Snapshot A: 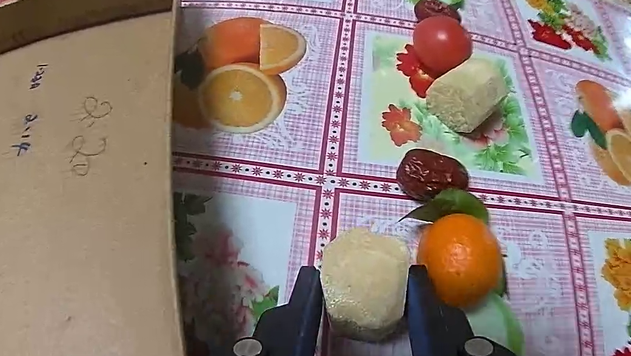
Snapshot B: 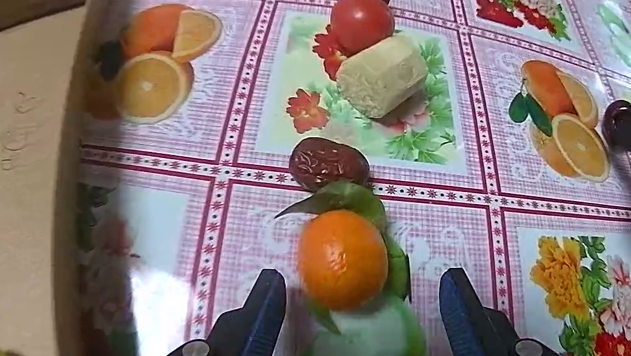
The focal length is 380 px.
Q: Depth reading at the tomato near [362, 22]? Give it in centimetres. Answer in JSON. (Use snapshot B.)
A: {"answer_cm": 17.5}
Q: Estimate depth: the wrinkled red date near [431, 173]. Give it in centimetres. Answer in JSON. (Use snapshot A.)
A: {"answer_cm": 15.2}
